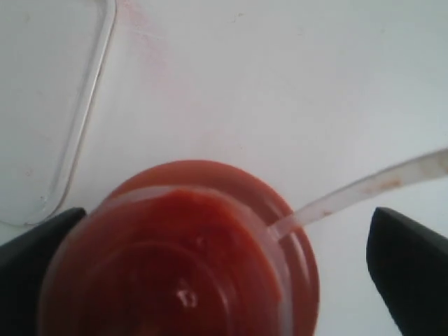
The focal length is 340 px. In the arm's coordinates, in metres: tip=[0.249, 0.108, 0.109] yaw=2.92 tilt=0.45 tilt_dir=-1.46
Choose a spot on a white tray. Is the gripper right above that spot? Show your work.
White tray: pixel (53, 40)
Where the gripper would land: (248, 214)
Error right in the picture ≈ -0.155 m
Error up in the picture ≈ 0.130 m
Picture right, in the arm's axes = (cos(yaw), sin(yaw)) = (cos(2.92), sin(2.92)) = (-0.976, 0.220)
Picture up, in the arm's axes = (-sin(yaw), cos(yaw)) = (-0.220, -0.976)
Move = error right · picture right + error up · picture up = -0.155 · (-0.976, 0.220) + 0.130 · (-0.220, -0.976) = (0.123, -0.161) m
New position = tip + move = (0.249, 0.108) + (0.123, -0.161) = (0.372, -0.053) m
Distance to move = √(0.123² + (-0.161)²) = 0.203 m
Lined up (within 0.02 m)? 0.203 ≥ 0.02, so no
